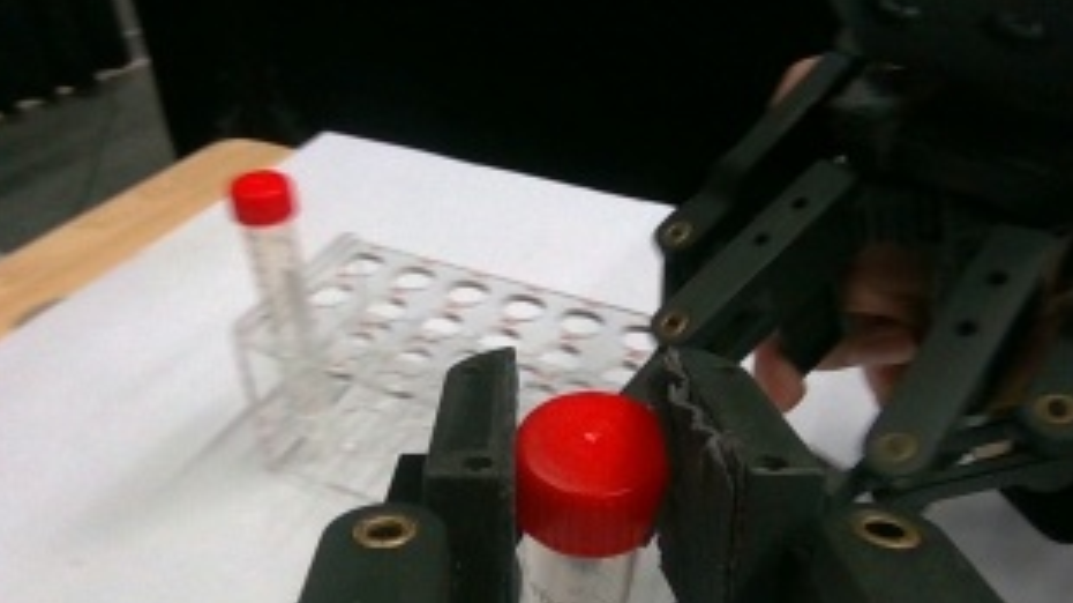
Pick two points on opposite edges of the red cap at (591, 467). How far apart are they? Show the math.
Real span ≈ 2.2 cm
Endpoints: (591, 393), (591, 556)
Span in pixels = 556 - 393 = 163 px
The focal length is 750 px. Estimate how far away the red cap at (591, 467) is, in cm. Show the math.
Depth = focal length × real span / span in pixels = 750 × 2.2 / 163 = 10.1 cm
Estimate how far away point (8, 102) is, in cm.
200.1
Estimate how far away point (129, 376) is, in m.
0.36
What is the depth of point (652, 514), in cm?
9.4
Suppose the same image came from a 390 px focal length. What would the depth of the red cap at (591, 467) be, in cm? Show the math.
Depth = focal length × real span / span in pixels = 390 × 2.2 / 163 = 5.3 cm
